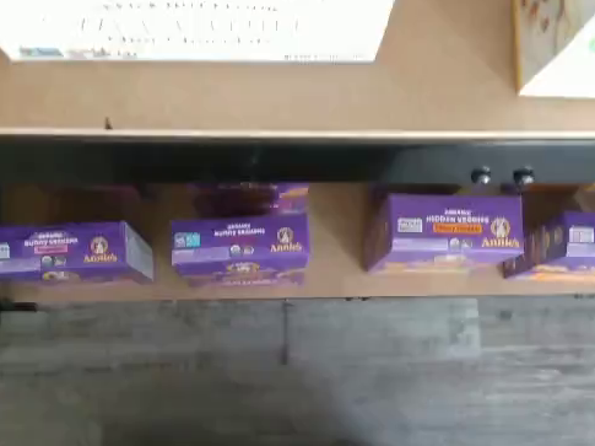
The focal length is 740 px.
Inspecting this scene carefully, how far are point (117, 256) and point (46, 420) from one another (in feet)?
1.206

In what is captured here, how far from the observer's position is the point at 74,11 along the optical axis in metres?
0.255

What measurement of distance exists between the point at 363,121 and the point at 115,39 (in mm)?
99

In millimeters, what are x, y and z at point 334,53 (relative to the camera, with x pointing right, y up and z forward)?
(15, 66, 293)

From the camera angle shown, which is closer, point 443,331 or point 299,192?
point 299,192

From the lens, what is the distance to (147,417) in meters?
0.988

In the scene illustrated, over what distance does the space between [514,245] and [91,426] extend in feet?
1.972

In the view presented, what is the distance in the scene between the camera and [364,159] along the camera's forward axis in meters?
0.328

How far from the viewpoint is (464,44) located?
30.6 cm

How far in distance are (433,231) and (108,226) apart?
327 mm

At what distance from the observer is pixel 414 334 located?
101.7 centimetres

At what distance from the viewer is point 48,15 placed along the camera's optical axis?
0.258 meters

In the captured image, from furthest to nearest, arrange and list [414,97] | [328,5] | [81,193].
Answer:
[81,193]
[414,97]
[328,5]

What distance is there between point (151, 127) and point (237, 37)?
1.98 inches

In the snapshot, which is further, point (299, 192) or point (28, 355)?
point (28, 355)

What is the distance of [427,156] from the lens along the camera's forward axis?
325 mm

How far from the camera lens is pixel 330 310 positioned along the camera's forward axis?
102.2 cm

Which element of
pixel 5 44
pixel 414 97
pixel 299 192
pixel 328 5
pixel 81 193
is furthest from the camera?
pixel 81 193

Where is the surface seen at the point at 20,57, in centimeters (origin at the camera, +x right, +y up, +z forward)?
(-10.6, 6.3, 29.3)

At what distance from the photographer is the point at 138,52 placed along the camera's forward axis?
289mm

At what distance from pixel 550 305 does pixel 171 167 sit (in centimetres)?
82.0

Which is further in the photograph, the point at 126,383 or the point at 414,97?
the point at 126,383

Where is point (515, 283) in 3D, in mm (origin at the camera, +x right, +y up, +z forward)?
(290, -80, 972)
